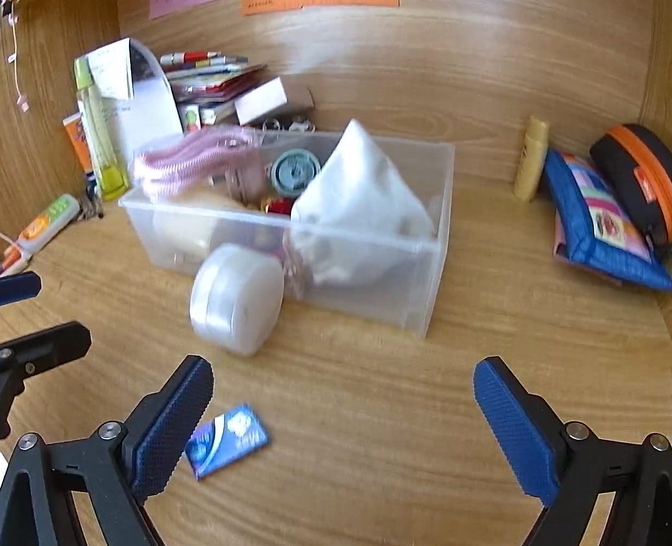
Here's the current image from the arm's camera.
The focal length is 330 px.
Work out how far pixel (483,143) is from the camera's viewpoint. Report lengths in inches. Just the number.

14.1

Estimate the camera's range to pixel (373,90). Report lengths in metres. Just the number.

0.362

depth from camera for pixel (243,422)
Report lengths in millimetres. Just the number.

165

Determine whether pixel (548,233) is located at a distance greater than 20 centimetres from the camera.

yes

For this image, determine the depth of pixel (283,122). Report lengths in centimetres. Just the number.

36.9

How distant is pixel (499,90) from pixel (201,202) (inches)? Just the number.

13.4

